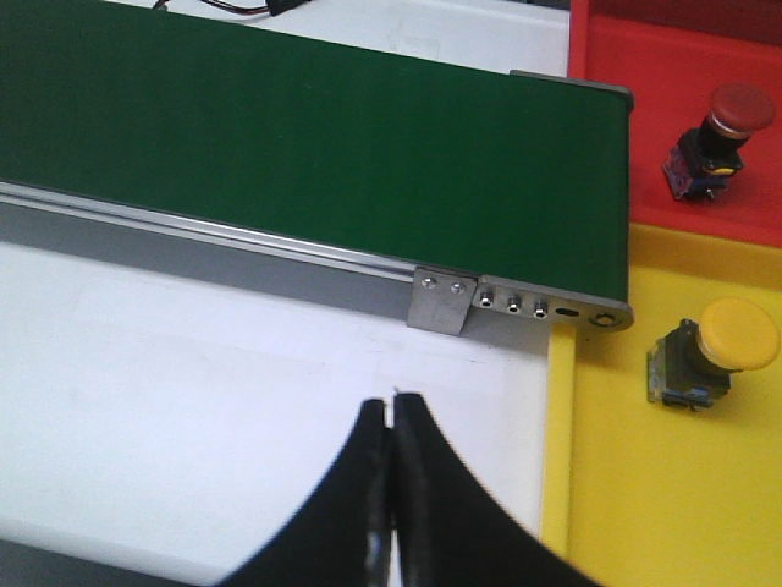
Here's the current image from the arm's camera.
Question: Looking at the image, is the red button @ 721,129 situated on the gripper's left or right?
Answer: Right, no doubt.

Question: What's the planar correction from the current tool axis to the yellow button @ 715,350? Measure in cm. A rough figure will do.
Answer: It's 15cm to the right and 6cm down in the gripper's frame.

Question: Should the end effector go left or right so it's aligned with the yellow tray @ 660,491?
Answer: Going by the photo, right.

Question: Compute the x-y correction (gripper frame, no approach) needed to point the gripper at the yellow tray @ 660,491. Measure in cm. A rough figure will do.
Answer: To center the yellow tray @ 660,491 on the tool axis, the gripper moves 14cm to the right and 15cm down.

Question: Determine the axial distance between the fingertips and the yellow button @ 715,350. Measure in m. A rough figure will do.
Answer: 0.16m more.

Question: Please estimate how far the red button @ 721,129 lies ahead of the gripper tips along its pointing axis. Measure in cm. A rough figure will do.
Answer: I'd say 29cm.

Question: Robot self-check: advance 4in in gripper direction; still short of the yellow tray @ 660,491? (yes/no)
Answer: yes

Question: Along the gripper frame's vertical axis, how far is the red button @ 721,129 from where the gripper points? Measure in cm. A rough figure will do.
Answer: For the arm to point straight at the red button @ 721,129, its up/down shift in the tool frame is 3cm up.

